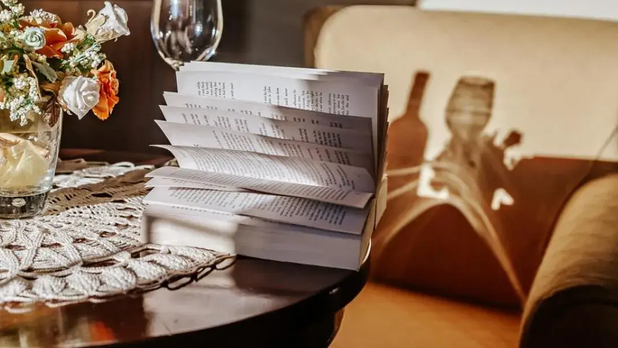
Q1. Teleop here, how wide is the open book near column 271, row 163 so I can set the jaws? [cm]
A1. 20

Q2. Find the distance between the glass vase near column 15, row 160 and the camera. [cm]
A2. 108

